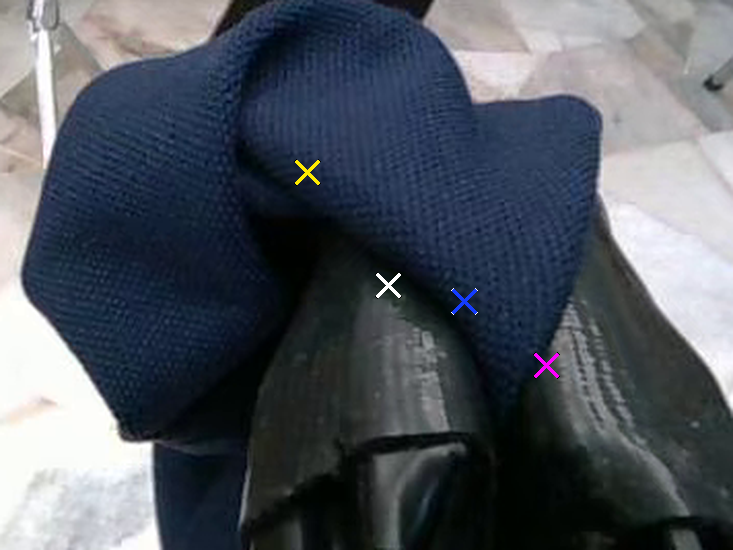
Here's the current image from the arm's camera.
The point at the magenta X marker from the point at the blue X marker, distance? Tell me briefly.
It comes to 7mm.
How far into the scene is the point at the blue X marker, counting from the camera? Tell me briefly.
Its depth is about 63mm.
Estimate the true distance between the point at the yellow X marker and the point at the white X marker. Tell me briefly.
13mm
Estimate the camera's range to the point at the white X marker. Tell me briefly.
Looks like 66mm.
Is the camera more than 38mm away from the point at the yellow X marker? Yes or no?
Yes
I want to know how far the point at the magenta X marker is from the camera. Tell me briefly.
About 63mm from the camera.
